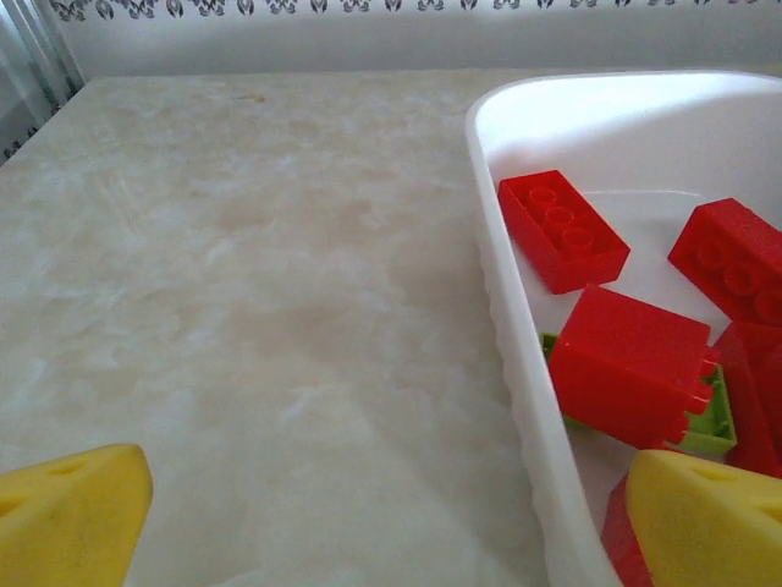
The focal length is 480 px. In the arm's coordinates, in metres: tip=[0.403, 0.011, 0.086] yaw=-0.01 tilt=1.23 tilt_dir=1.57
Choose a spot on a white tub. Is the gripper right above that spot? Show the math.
White tub: pixel (513, 330)
Going straight down, the gripper lands at: (388, 577)
Error right in the image ≈ 0.034 m
Error up in the image ≈ 0.043 m
Image right, in the arm's axes = (cos(yaw), sin(yaw)) = (cos(-0.01), sin(-0.01)) = (1.000, -0.010)
Image up, in the arm's axes = (-sin(yaw), cos(yaw)) = (0.010, 1.000)
Move = error right × image right + error up × image up = 0.034 × (1.000, -0.010) + 0.043 × (0.010, 1.000) = (0.034, 0.043) m
New position = tip + move = (0.403, 0.011) + (0.034, 0.043) = (0.437, 0.054) m
Length of the move = √(0.034² + 0.043²) = 0.055 m
Lined up (within 0.02 m)? 0.055 ≥ 0.02, so no
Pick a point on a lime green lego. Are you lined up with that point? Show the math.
Lime green lego: pixel (715, 423)
Going straight down, the gripper lands at: (388, 577)
Error right in the image ≈ 0.112 m
Error up in the image ≈ 0.043 m
Image right, in the arm's axes = (cos(yaw), sin(yaw)) = (cos(-0.01), sin(-0.01)) = (1.000, -0.010)
Image up, in the arm's axes = (-sin(yaw), cos(yaw)) = (0.010, 1.000)
Move = error right × image right + error up × image up = 0.112 × (1.000, -0.010) + 0.043 × (0.010, 1.000) = (0.112, 0.042) m
New position = tip + move = (0.403, 0.011) + (0.112, 0.042) = (0.515, 0.053) m
Length of the move = √(0.112² + 0.042²) = 0.120 m
Lined up (within 0.02 m)? 0.120 ≥ 0.02, so no
